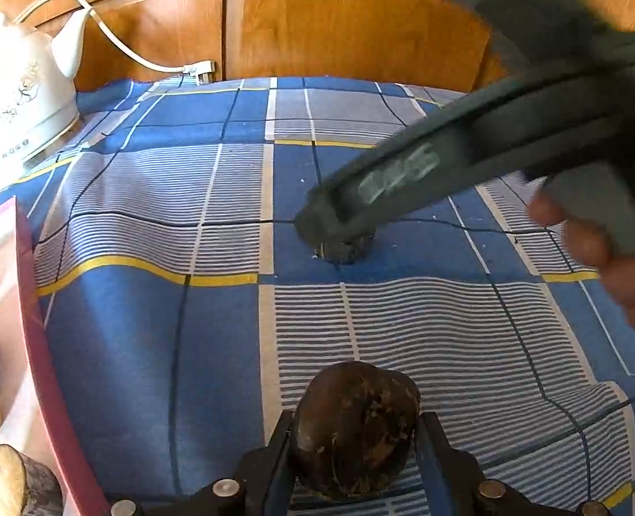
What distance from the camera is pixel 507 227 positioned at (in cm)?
23.8

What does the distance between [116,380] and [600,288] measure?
0.303 metres

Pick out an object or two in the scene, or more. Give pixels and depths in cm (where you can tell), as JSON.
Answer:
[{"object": "white kettle", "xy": [11, 107]}, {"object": "dark brown fruit", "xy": [356, 433], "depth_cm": 8.6}, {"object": "blue checked cloth", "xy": [473, 330], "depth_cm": 16.4}, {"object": "pink tray", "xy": [19, 404]}]

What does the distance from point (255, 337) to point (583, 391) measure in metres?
0.168

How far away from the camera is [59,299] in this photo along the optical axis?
0.502 feet

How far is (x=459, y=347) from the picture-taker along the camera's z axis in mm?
155

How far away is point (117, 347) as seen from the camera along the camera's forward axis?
12.6 centimetres

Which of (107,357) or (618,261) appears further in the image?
(107,357)

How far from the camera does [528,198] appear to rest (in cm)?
27.4

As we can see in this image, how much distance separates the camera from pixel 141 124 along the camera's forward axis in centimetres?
30.7

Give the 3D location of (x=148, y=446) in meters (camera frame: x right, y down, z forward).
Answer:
(-0.063, 0.063, 0.102)

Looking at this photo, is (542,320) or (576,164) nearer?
(576,164)

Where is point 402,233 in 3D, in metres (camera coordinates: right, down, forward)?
(0.052, -0.016, 0.215)

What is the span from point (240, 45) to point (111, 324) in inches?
17.29

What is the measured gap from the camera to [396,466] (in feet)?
0.291

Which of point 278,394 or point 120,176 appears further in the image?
point 120,176

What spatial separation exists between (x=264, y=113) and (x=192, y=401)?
294 millimetres

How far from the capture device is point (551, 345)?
15.9cm
